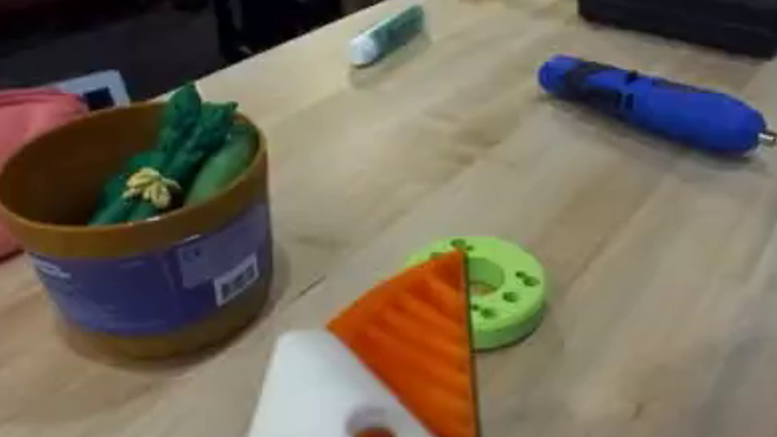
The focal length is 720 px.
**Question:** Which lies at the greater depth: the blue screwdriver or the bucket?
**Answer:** That would be the blue screwdriver.

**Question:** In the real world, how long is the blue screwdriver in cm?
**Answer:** I make the blue screwdriver about 21.2cm.

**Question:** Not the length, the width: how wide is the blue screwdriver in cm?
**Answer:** About 4.6cm across.

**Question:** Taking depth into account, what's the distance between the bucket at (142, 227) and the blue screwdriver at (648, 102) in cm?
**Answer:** ~41.6cm

